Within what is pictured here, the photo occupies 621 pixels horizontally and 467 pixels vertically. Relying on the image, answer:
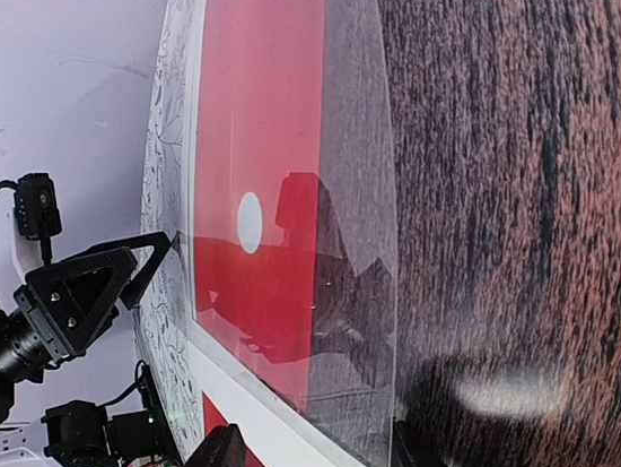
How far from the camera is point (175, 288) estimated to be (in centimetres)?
30.9

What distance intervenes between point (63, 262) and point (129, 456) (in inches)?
12.00

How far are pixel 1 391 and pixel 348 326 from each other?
0.351m

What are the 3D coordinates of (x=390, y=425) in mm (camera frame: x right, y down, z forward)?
(22, 53, 97)

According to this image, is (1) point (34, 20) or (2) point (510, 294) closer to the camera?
(2) point (510, 294)

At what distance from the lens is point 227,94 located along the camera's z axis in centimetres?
18.7

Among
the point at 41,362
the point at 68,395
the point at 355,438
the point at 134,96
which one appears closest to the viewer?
the point at 355,438

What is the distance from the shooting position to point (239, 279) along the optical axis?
0.178 m

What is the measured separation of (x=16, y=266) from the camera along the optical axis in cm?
23.9

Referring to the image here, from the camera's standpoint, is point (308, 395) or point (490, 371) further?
point (308, 395)

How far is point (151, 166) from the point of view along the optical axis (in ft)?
1.276

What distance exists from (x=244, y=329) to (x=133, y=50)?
0.416 meters

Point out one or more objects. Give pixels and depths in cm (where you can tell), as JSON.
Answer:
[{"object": "clear pane", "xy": [359, 349]}, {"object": "mat", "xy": [281, 429], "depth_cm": 15.0}]

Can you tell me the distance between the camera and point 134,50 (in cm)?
41.9

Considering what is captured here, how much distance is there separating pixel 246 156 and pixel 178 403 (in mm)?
284

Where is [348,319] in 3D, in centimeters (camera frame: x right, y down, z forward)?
(1.1, 2.5, 11.1)

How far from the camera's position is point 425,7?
8.0 centimetres

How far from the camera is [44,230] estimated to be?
257 millimetres
